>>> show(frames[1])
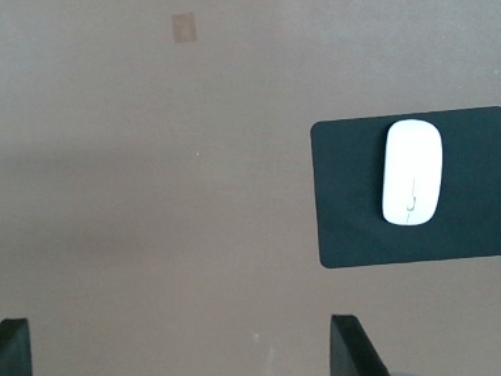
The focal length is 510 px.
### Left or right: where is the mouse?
Right.

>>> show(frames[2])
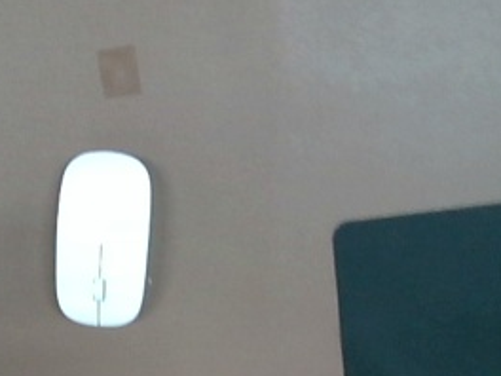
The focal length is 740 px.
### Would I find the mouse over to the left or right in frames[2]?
Left.

